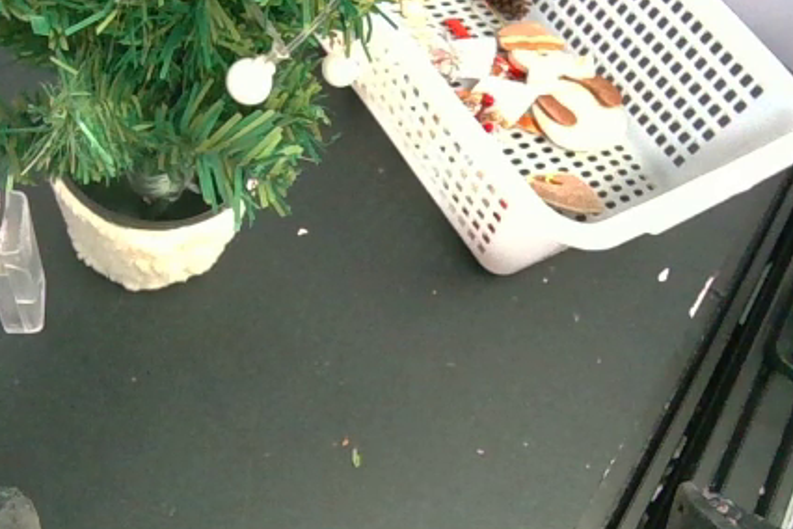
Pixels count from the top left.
The depth of the white basket at pixel (721, 116) relative to the white ball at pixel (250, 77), from the camera's perspective: farther.
Horizontal move in the image needed to bring the white basket at pixel (721, 116) to the white ball: left.
